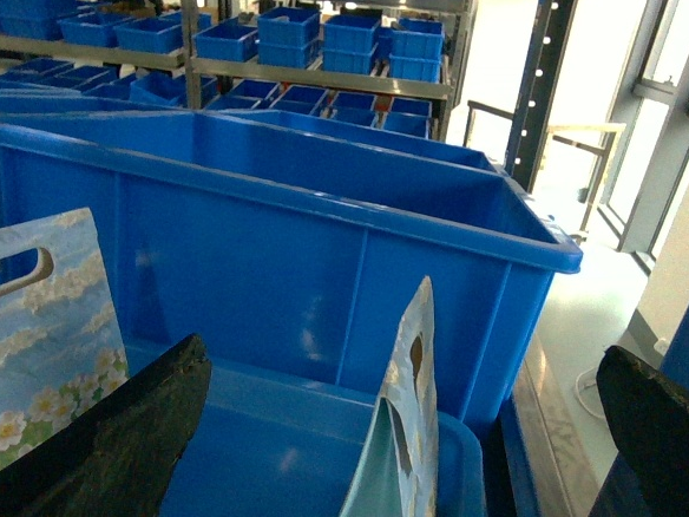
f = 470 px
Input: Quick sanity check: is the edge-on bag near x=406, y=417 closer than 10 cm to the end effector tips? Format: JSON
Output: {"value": true}
